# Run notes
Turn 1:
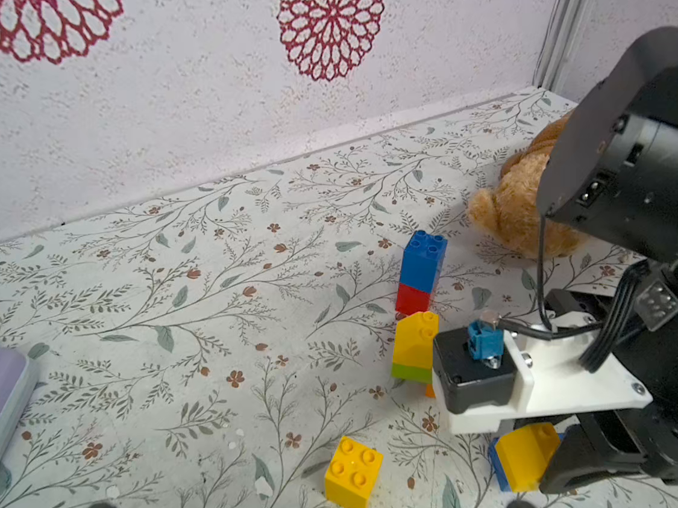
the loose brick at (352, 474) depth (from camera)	271 millimeters.
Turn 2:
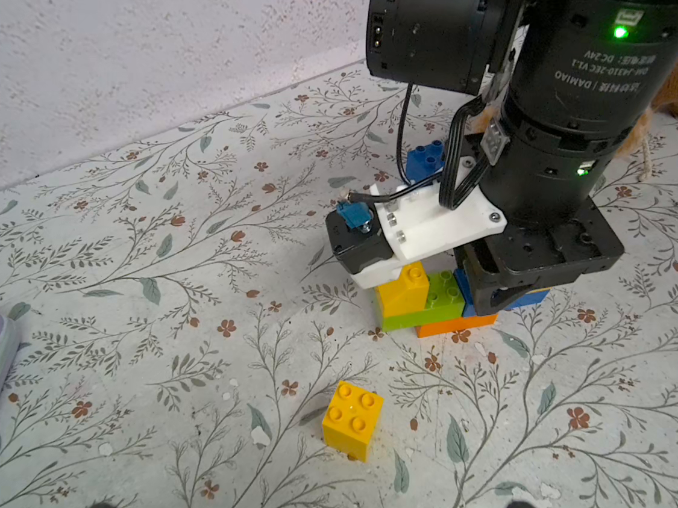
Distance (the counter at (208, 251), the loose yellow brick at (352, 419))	225 millimeters.
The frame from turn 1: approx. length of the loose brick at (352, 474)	45 millimeters.
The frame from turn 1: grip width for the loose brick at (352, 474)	32 millimeters.
